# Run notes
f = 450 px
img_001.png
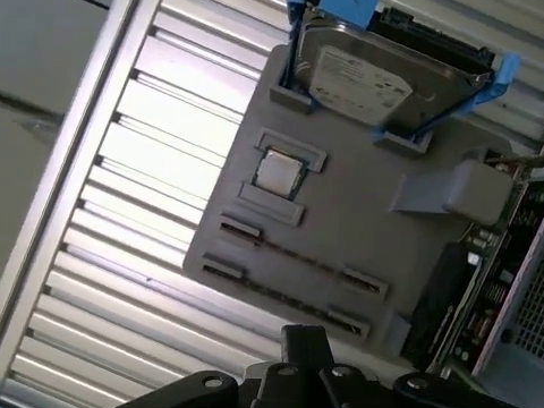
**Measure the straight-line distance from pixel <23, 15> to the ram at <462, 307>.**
127.0 cm

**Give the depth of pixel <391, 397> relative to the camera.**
9.8 cm

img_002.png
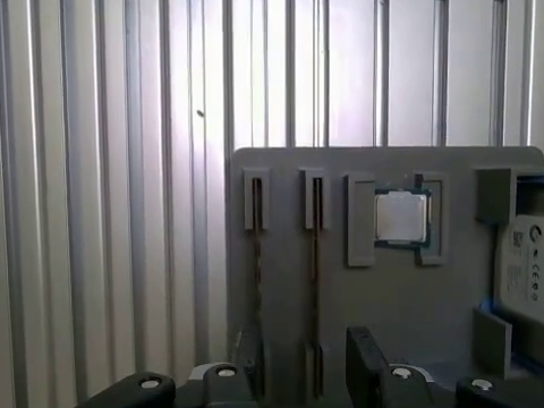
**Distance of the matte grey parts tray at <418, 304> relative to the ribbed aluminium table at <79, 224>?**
22.6 cm

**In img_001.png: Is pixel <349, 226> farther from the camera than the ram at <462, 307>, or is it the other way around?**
pixel <349, 226>

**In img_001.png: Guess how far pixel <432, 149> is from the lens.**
37.0 cm

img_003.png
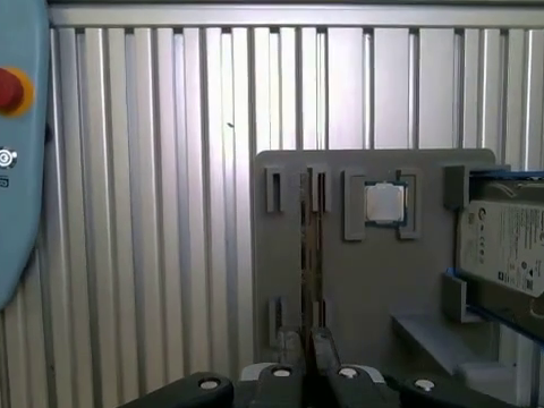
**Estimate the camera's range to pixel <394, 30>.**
38.2 cm

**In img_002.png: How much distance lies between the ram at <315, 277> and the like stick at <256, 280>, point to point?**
3.8 cm

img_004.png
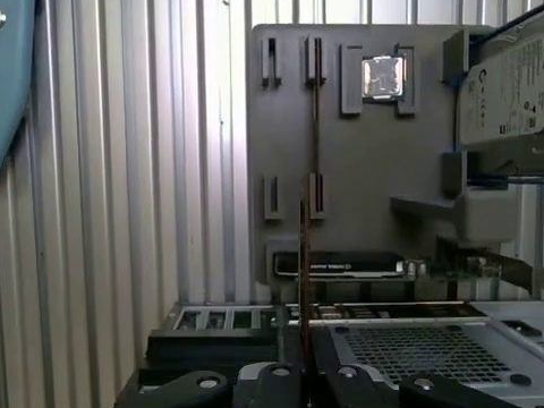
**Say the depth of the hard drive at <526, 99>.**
28.6 cm

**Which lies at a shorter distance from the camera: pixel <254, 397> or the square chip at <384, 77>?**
pixel <254, 397>

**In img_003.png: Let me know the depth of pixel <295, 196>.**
37.6 cm

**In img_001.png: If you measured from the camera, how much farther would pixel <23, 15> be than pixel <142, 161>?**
77.1 cm

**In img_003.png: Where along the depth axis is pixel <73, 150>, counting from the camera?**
37.4 cm

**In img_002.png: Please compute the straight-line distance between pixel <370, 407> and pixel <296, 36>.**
23.4 cm

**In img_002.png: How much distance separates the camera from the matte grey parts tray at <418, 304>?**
29.2 cm

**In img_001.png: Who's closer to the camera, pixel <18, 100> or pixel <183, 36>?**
pixel <183, 36>

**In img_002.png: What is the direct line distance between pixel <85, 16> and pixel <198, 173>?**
12.0 cm

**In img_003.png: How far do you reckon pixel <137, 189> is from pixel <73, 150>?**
6.2 cm

